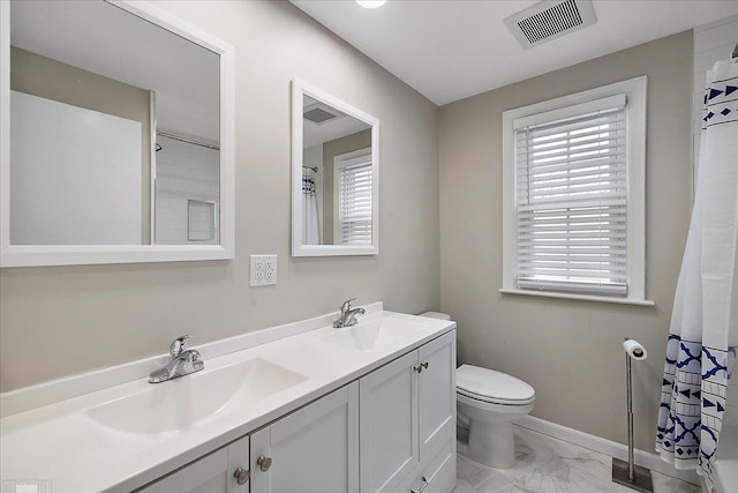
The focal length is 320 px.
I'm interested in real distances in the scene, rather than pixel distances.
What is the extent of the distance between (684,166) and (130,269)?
105 inches

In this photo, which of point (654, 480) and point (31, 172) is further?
point (654, 480)

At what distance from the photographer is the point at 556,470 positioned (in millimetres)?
1832

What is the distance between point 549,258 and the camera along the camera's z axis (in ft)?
7.14

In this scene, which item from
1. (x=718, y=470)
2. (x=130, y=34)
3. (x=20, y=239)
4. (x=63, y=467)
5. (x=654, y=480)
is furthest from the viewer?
(x=654, y=480)

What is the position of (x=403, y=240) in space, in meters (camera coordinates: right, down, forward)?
(0.24, -0.04, 2.25)

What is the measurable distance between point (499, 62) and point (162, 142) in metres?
2.02

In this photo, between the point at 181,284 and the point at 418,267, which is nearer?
the point at 181,284

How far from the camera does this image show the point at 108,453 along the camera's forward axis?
27.9 inches

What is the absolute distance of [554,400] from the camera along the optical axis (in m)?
2.15

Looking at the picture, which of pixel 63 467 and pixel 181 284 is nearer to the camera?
pixel 63 467

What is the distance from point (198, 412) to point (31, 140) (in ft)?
3.02

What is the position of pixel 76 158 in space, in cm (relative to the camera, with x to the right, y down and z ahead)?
(-86, -26, 92)

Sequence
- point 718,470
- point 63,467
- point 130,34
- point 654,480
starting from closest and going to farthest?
point 63,467
point 130,34
point 718,470
point 654,480

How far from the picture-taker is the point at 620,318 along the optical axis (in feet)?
6.31

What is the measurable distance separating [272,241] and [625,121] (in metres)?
2.18

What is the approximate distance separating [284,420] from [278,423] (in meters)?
0.02

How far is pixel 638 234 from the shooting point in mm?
1858

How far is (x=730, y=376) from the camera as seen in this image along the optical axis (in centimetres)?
148

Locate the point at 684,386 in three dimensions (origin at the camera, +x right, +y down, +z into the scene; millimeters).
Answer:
(1526, 675, 1527)

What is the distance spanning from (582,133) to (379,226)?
145 cm

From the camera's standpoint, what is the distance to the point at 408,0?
1522 millimetres

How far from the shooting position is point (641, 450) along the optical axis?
1861 millimetres
